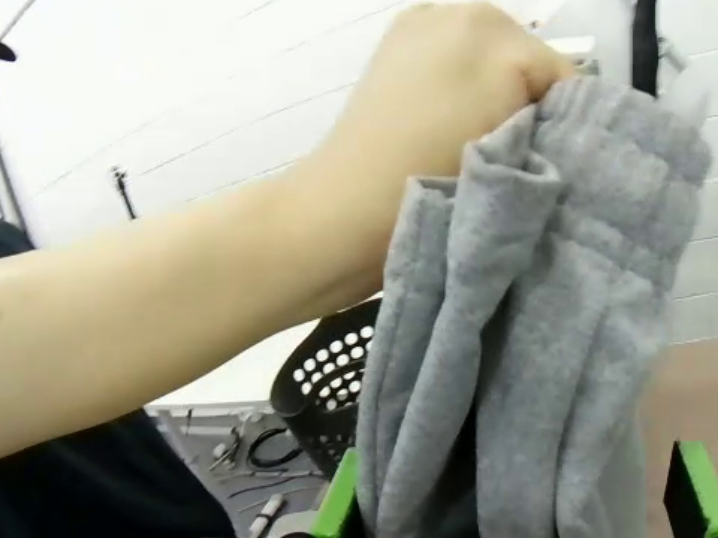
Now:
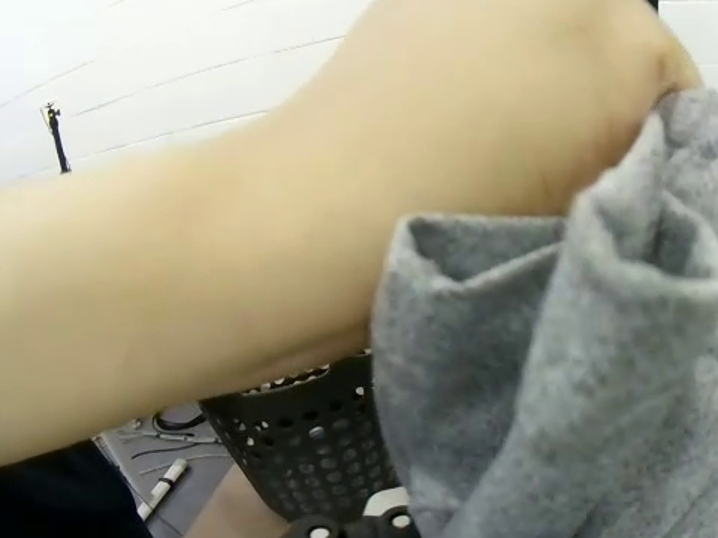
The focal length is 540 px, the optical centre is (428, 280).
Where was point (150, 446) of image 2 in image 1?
[246, 484]
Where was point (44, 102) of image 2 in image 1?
[109, 166]
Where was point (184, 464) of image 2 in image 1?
[281, 498]
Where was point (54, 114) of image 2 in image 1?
[120, 177]
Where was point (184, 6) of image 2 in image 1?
[232, 60]
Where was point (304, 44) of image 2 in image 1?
[352, 82]
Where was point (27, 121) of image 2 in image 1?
[95, 185]
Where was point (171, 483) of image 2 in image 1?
[268, 518]
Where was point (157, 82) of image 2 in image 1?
[217, 136]
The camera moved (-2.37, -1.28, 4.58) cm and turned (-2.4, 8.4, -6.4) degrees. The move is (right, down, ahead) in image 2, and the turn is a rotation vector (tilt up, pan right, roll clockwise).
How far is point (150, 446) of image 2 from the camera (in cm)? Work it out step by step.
Same point in image 1: (246, 484)
Lens distortion: too large to triangulate
Depth ≈ 193.1 cm
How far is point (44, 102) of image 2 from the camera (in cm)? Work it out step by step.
Same point in image 1: (109, 166)
Lens distortion: too large to triangulate
Depth ≈ 179.0 cm
